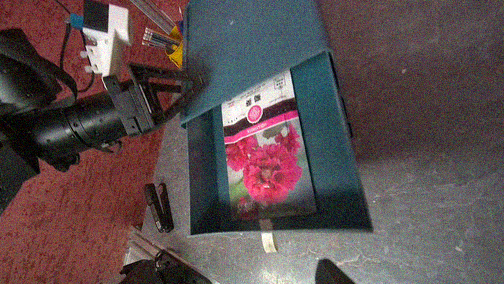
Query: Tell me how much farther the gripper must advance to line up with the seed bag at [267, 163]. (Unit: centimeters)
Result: 15.2
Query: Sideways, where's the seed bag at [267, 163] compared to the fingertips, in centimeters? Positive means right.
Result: 4.2
